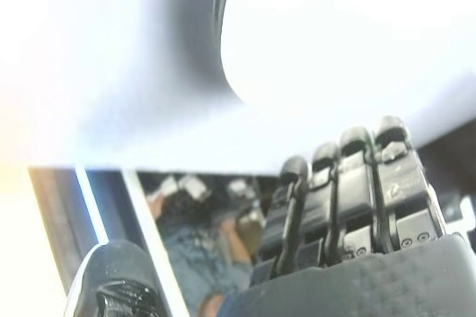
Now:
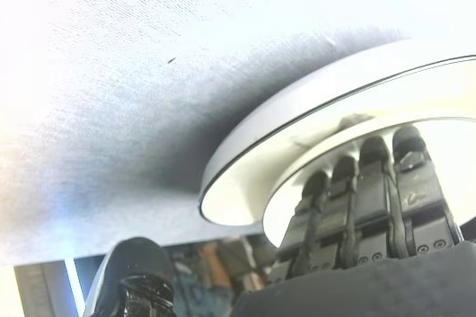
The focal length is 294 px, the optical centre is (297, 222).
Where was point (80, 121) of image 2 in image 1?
out of view
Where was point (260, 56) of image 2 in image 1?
out of view
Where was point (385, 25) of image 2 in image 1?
out of view
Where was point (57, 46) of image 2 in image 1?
out of view
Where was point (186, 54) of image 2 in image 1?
out of view
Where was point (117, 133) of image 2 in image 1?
out of view
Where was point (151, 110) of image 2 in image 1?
out of view
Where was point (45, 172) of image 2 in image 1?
out of view
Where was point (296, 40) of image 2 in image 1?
out of view
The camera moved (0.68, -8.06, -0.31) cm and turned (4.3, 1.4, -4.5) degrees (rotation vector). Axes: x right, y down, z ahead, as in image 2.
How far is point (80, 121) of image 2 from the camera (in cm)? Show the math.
Same point in image 1: out of view, so can't triangulate
Depth: about 10.2 cm
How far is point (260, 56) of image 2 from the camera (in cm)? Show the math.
Same point in image 1: out of view, so can't triangulate
Depth: about 10.4 cm
